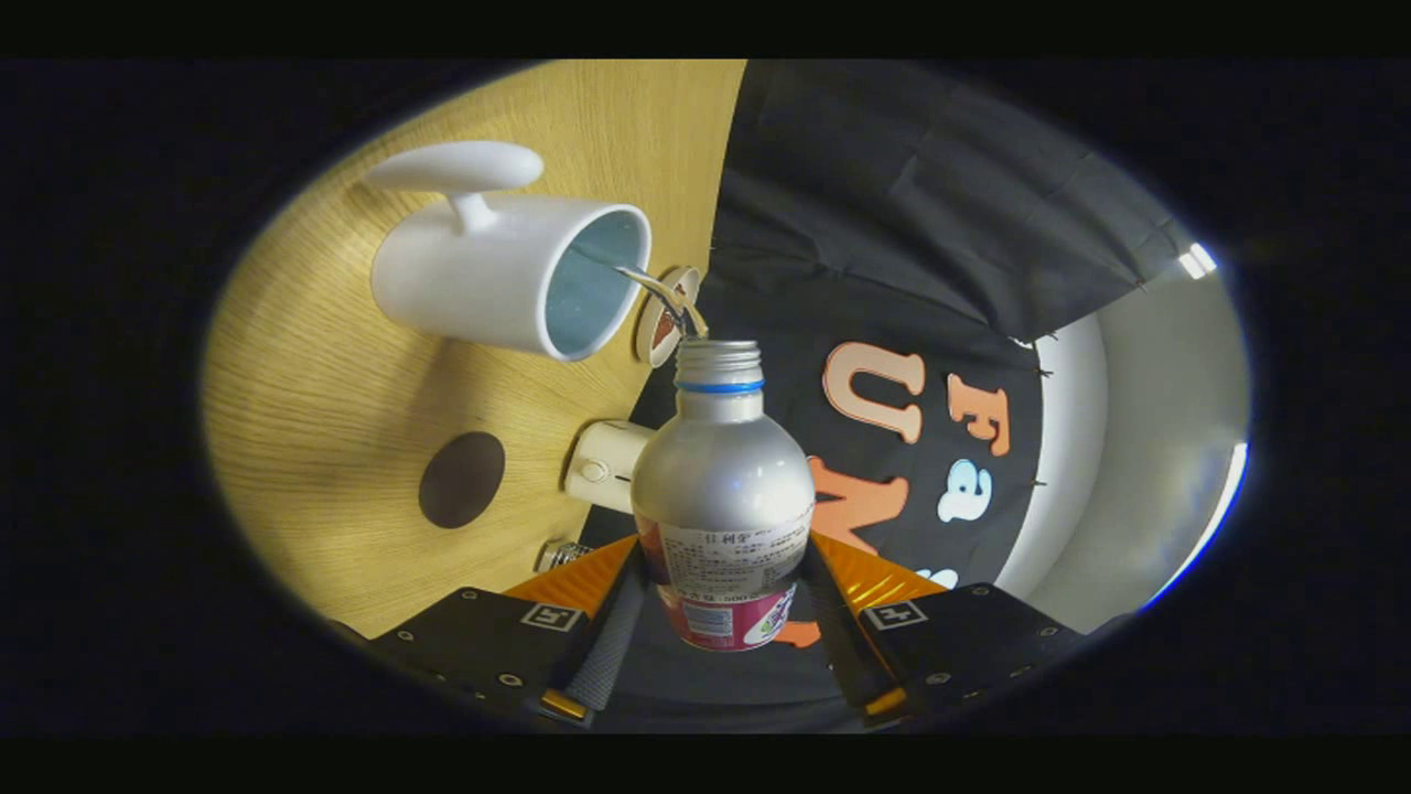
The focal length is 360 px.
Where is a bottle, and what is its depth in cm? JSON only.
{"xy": [722, 481], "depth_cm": 10.3}
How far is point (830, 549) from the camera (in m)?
0.122
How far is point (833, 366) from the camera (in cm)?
90.6
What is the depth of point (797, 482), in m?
0.112
